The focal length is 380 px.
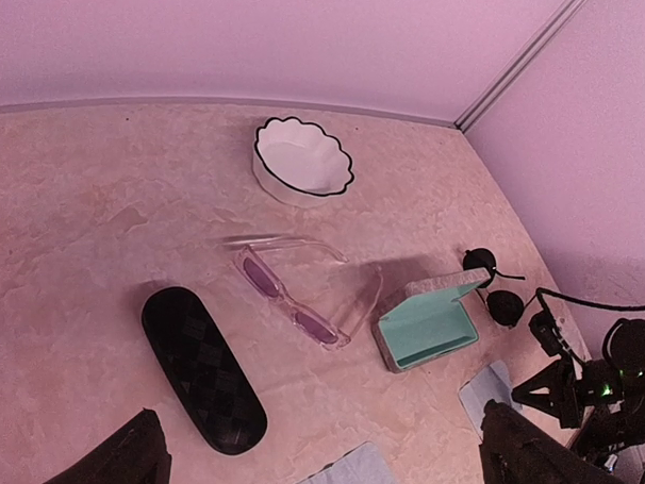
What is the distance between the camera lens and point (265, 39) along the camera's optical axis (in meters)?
0.498

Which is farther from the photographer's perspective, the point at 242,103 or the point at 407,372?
the point at 242,103

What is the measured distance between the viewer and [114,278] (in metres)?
0.327

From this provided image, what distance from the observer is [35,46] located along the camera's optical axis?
0.327 metres

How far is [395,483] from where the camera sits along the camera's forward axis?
338mm

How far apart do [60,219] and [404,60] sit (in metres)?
0.626

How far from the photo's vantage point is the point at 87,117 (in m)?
0.405

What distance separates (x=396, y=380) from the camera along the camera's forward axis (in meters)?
0.412

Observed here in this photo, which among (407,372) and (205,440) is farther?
(407,372)

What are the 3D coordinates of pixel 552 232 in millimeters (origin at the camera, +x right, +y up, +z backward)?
(544, 24, -775)

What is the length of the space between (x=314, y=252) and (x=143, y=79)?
1.144 feet

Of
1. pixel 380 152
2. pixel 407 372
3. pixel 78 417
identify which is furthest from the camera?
pixel 380 152

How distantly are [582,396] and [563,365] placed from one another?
0.047 m

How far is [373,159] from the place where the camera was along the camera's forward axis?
0.624 meters

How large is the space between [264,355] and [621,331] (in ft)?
1.272

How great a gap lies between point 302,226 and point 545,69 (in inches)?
28.38

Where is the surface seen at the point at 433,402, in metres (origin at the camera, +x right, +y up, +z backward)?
(0.136, -0.195, -0.417)

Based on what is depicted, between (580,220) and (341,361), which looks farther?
(580,220)

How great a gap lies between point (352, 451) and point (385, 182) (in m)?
0.413

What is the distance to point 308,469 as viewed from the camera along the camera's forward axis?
1.025ft

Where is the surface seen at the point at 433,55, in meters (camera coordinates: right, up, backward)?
(0.221, 0.370, -0.663)

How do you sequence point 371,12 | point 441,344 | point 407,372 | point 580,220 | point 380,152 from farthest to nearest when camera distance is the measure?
point 580,220 → point 380,152 → point 371,12 → point 441,344 → point 407,372

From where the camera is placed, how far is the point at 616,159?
62.0 cm
